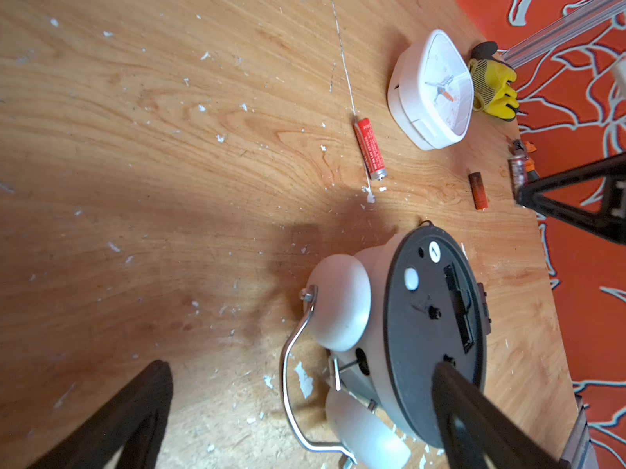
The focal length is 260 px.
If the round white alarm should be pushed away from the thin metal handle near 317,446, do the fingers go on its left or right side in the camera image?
Left
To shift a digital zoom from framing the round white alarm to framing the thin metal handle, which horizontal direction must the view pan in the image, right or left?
Left
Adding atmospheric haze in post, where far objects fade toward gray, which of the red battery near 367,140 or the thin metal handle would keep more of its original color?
The thin metal handle
